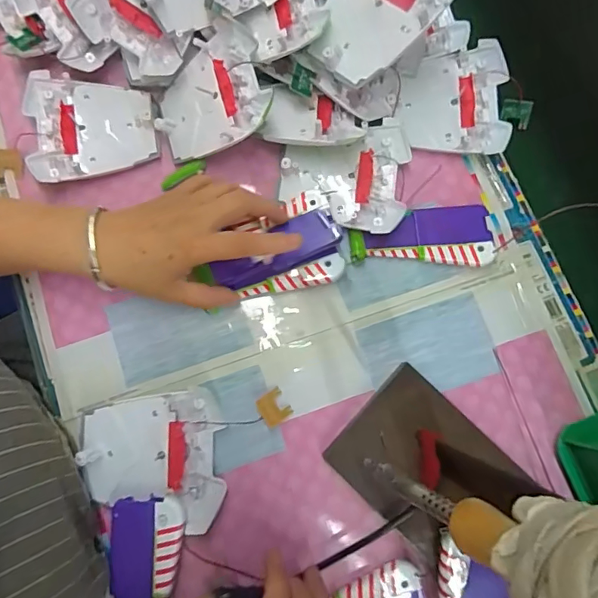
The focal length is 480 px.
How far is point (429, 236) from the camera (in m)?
0.404
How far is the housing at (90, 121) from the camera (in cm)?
42.4
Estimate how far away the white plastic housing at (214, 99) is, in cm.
40.7
